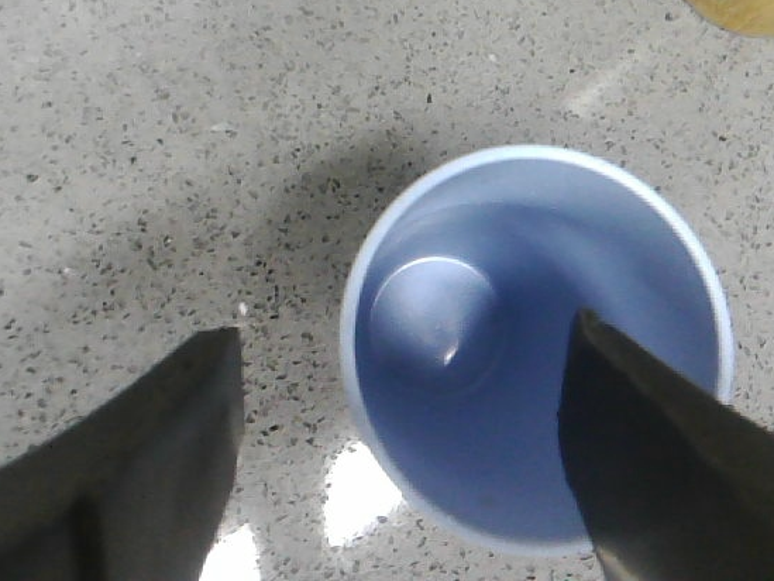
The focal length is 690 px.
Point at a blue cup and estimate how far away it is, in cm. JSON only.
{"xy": [473, 277], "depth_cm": 23.8}
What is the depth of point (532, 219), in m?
0.19
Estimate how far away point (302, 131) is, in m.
0.24
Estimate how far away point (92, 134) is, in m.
0.23
